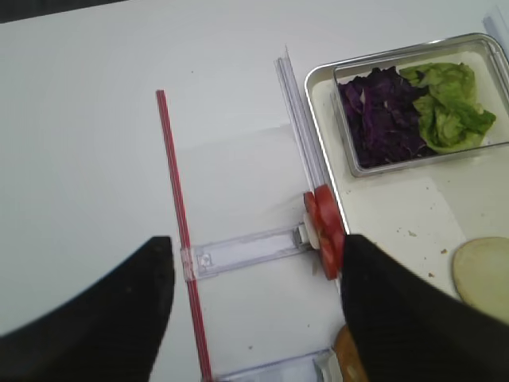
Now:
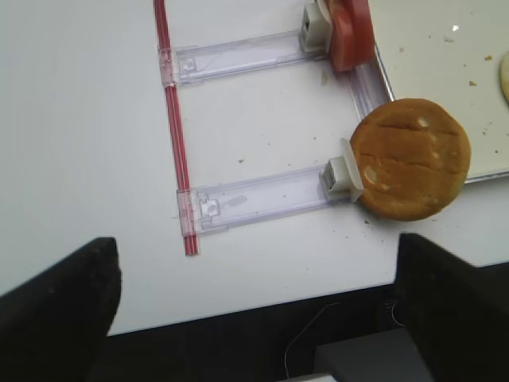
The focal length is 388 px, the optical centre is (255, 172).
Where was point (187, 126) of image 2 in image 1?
[207, 316]
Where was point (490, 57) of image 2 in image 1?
[445, 251]
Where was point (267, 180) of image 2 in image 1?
[273, 364]
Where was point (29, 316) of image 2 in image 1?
on the gripper
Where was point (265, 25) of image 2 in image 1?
[265, 220]
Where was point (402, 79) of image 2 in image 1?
hidden
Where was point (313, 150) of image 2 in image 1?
[308, 335]
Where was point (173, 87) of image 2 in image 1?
[194, 281]
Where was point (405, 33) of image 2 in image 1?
[377, 228]
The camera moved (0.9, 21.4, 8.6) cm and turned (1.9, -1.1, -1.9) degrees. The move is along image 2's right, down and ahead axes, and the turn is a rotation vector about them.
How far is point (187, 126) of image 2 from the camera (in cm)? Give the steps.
Same point in image 1: (207, 316)
Lens distortion: small
With the camera's turn undone = (207, 316) rotated by (-1.9, 1.1, 1.9) degrees = (209, 329)
Shift in y = 329 - 126 = 203 px
Pixels from centre = 329 - 172 = 157 px
Depth = (focal length · move down - pixels from centre · move ahead) / shift = (388 · 21.4 - 157 · 8.6) / 203 = (8303.2 - 1350.2) / 203 = 6953 / 203 = 34.3 cm
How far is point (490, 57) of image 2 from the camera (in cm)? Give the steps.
Same point in image 1: (445, 251)
Lens distortion: small
With the camera's turn undone = (445, 251) rotated by (-1.9, 1.1, 1.9) degrees = (453, 272)
Shift in y = 272 - 57 = 215 px
Pixels from centre = 272 - 172 = 100 px
Depth = (focal length · move down - pixels from centre · move ahead) / shift = (388 · 21.4 - 100 · 8.6) / 215 = (8303.2 - 860) / 215 = 7443.2 / 215 = 34.6 cm
